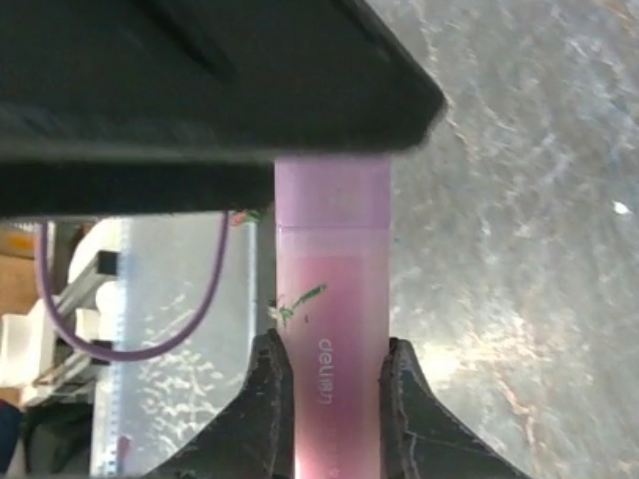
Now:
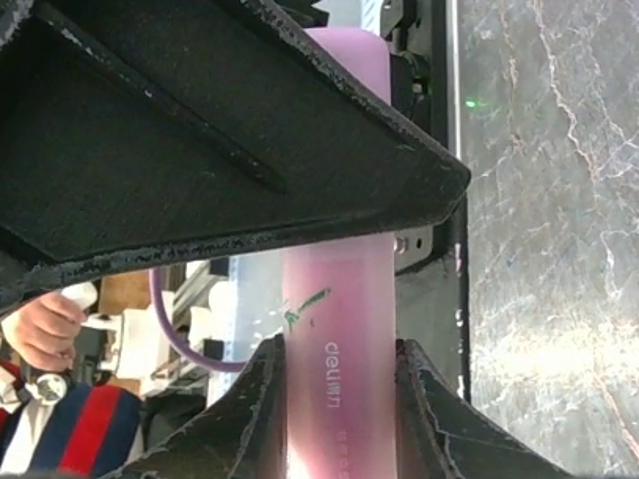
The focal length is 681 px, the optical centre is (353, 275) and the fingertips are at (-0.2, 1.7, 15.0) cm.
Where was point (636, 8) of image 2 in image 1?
[505, 5]
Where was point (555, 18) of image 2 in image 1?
[435, 13]
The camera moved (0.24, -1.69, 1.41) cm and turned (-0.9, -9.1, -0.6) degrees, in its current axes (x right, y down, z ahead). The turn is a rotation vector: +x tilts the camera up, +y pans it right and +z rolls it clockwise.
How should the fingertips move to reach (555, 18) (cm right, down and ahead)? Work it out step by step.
Match in image 1: (435, 13)
Lens distortion: small
With the camera's turn undone = (435, 13) rotated by (0.9, 9.1, 0.6) degrees = (552, -7)
Shift in y = -7 - 18 = -25 px
Pixels from centre = -7 - 275 = -282 px
Depth = (focal length * move down - pixels from centre * move ahead) / shift = (681 * (-1.69) - (-282) * 1.41) / (-25) = (-1150.89 - (-397.62)) / (-25) = -753.27 / (-25) = 30.1 cm
Right of the camera ~ 9.0 cm
Down from the camera ~ -11.5 cm
Offset = (right, down, depth) - fingertips = (9.0, -11.5, 30.1) - (-0.2, 1.7, 15.0) = (9.2, -13.2, 15.1) cm
Would closing now pinch that exact spot? no
